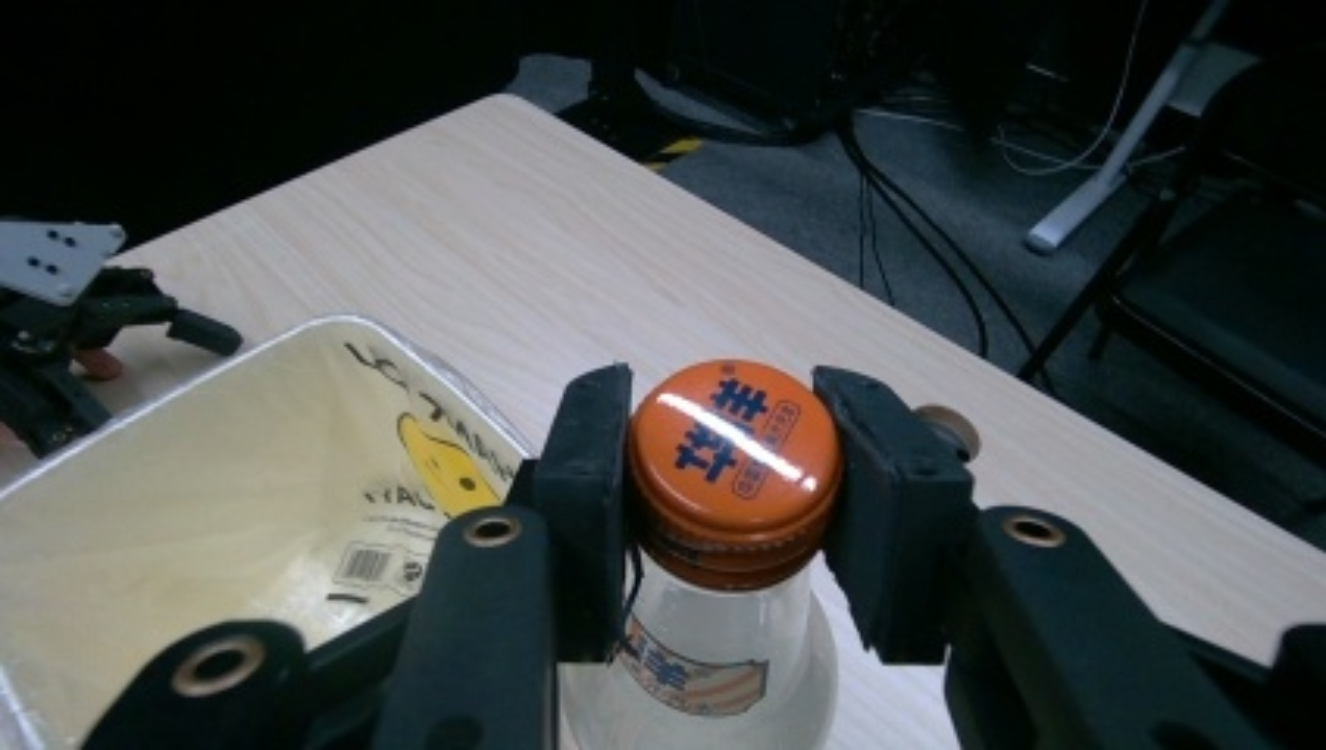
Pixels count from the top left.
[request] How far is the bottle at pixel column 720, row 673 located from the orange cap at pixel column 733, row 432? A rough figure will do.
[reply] 0.04 m
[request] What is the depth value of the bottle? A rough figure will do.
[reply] 0.10 m
